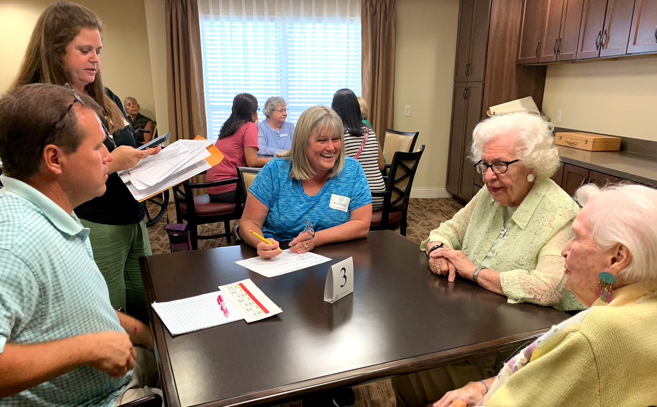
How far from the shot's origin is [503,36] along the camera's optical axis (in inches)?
182

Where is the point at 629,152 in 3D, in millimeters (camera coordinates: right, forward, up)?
(2525, 3607, 427)

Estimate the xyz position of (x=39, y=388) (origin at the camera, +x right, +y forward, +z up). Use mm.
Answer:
(-673, 1001, -430)

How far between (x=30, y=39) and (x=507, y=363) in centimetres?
195

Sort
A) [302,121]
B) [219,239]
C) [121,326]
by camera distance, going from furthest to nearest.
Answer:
1. [219,239]
2. [302,121]
3. [121,326]

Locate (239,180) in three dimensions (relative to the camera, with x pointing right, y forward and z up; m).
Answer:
(-0.57, 2.77, 0.15)

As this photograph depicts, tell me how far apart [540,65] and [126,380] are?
491cm

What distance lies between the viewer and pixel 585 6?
3.63m

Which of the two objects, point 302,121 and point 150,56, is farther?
point 150,56

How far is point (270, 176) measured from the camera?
2.05m

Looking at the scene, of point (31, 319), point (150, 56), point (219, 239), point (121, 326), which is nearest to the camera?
point (31, 319)

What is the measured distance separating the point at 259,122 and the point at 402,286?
13.2 feet

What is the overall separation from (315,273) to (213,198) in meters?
2.05

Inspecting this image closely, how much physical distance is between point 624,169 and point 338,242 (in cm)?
223

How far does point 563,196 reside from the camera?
153 cm

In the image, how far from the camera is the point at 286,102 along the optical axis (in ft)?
18.4

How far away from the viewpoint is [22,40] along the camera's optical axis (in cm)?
609

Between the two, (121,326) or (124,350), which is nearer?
(124,350)

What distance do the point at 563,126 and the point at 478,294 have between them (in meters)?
3.82

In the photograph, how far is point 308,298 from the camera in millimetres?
1377

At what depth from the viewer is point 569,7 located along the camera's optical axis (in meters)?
3.83

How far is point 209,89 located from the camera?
17.8ft

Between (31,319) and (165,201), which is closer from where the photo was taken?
(31,319)
